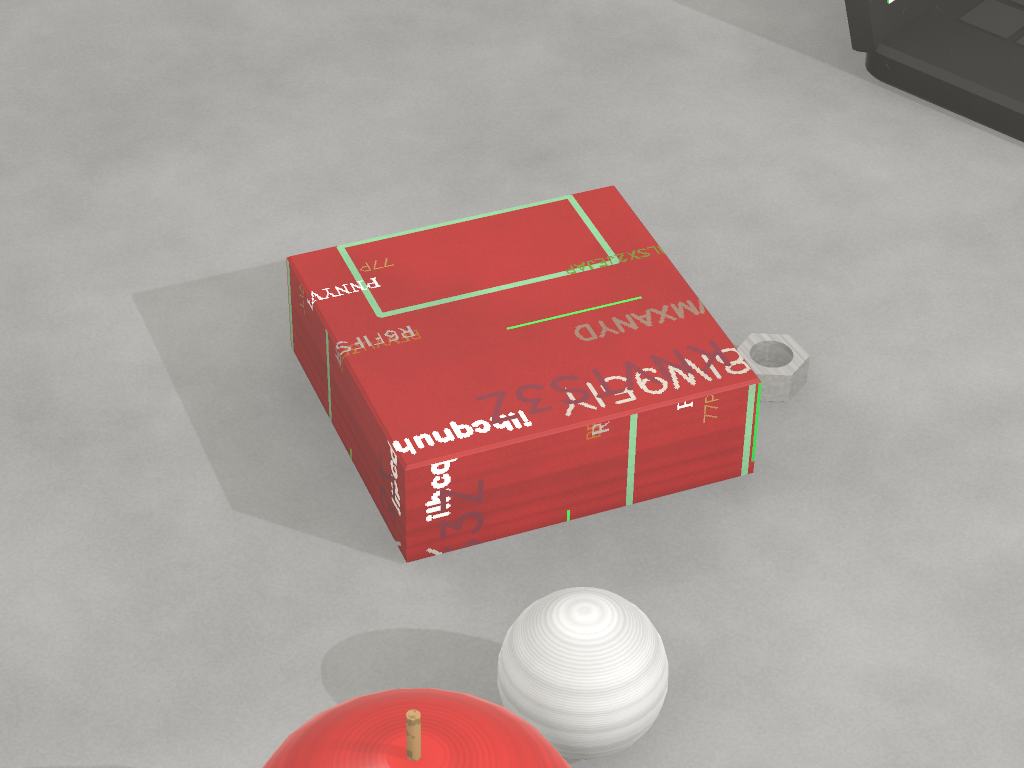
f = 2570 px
What distance is pixel column 622, row 647 from the camera at? Use a full sentence.

The camera sees pixel column 622, row 647 at a depth of 0.512 metres.

Of the ball at column 584, row 671 and pixel column 556, row 202, which lies nearer to the camera? Use a full sentence.

For the ball at column 584, row 671 versus pixel column 556, row 202, closer to the camera is the ball at column 584, row 671.

Please determine how far apart the box at column 519, row 370 and pixel column 622, row 647 are. Use a full sentence.

The Euclidean distance from the box at column 519, row 370 to pixel column 622, row 647 measures 0.094 metres.

Give me the depth of the box at column 519, row 370. Use a full sentence.

Relative to the camera, the box at column 519, row 370 sits at a depth of 0.585 metres.

Estimate depth: pixel column 722, row 370. Use a full sentence.

Judging by eye, pixel column 722, row 370 is 0.586 metres from the camera.

